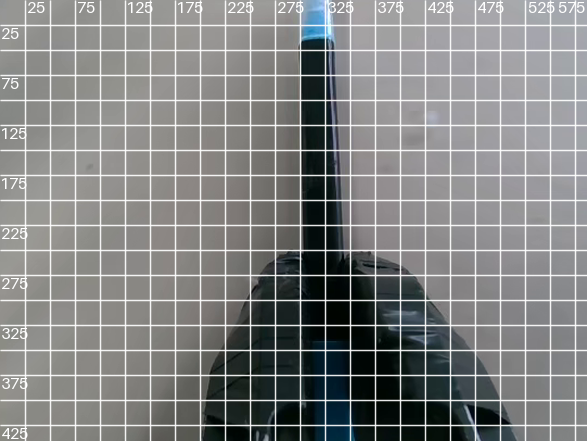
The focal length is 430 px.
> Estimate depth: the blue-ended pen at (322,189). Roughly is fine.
4 inches
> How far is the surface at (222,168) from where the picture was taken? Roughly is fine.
4 inches
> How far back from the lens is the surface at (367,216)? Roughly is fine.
4 inches
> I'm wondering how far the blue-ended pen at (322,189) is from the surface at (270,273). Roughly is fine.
1 inch
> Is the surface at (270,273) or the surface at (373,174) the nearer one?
the surface at (270,273)
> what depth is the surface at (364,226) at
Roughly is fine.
4 inches
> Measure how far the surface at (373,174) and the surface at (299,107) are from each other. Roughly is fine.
1 inch
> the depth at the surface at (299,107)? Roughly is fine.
5 inches
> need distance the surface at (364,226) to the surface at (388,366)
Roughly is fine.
2 inches
